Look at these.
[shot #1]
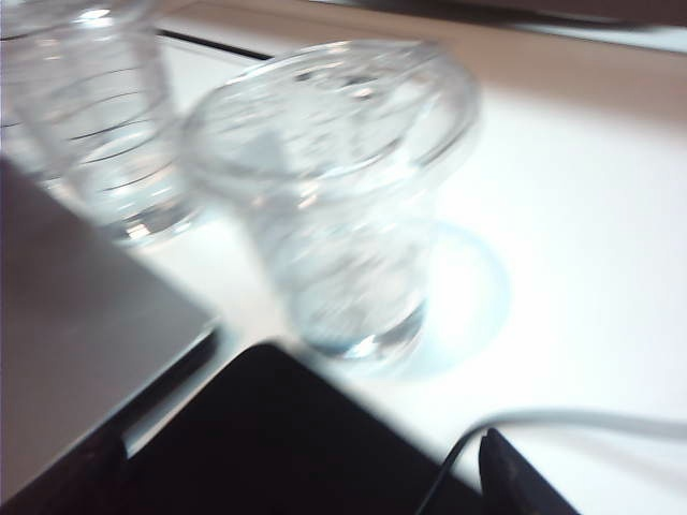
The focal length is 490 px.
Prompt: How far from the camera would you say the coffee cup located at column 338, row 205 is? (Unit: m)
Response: 0.146 m

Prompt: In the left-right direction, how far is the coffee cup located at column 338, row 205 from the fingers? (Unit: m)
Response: Right by 0.004 m

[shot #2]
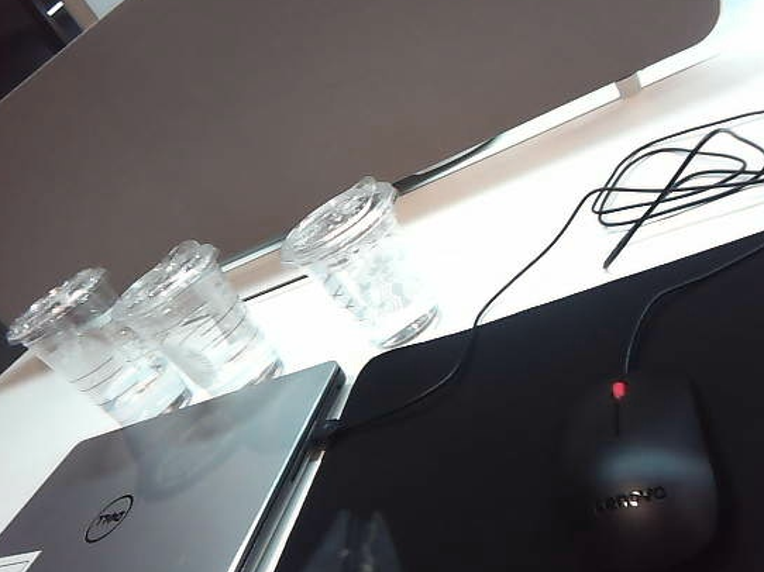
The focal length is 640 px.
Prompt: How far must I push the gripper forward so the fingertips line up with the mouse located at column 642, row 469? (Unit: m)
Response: 0.111 m

